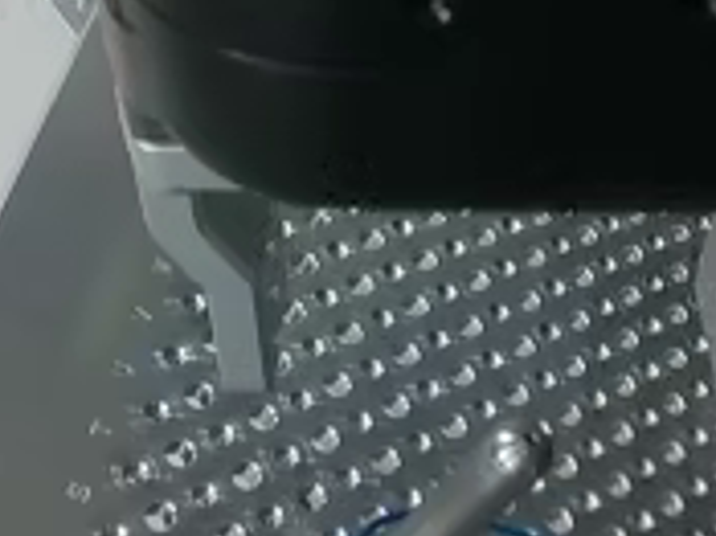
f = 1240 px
The surface at column 480, row 398 has a depth from the camera of 404 millimetres.
The real-world distance between the surface at column 517, row 476 and the surface at column 83, row 173 is approximately 230 millimetres.
In this image, the depth of the surface at column 83, row 173 is roughly 396 millimetres.
The surface at column 562, row 427 and the surface at column 439, row 280 are 65 millimetres apart.
